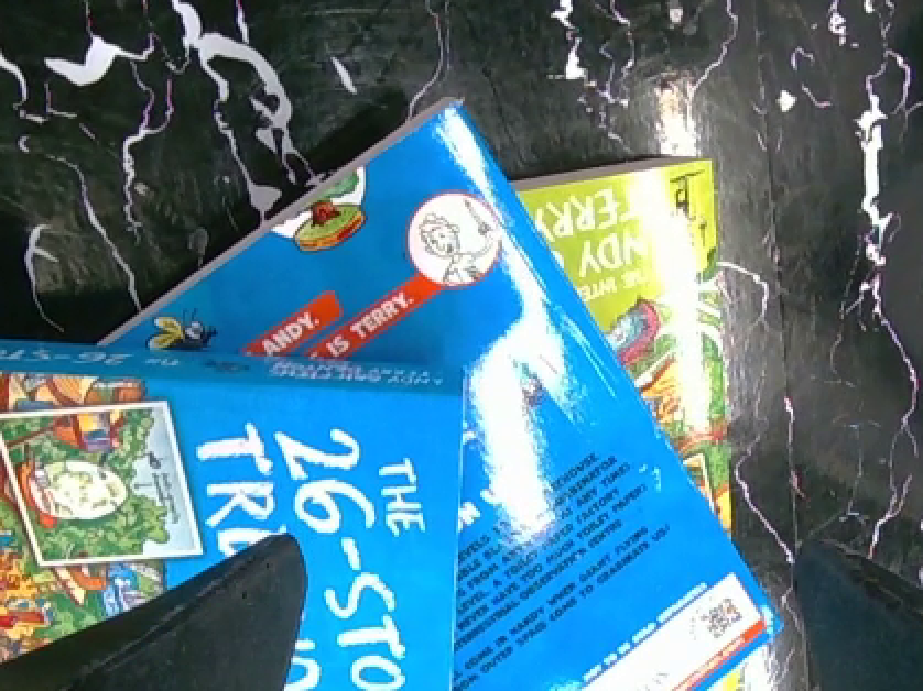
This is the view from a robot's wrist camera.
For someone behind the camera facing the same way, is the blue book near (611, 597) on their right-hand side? yes
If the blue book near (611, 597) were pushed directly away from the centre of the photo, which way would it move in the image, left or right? right
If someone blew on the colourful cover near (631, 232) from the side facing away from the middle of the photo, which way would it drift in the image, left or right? left
